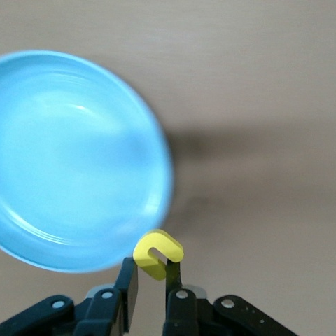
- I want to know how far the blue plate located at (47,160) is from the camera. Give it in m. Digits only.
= 0.25
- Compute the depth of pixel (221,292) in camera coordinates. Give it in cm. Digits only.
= 28
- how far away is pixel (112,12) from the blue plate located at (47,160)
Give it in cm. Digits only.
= 14
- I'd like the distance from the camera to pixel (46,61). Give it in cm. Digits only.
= 21
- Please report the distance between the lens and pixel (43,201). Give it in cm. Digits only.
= 26
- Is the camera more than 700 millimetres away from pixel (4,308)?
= No
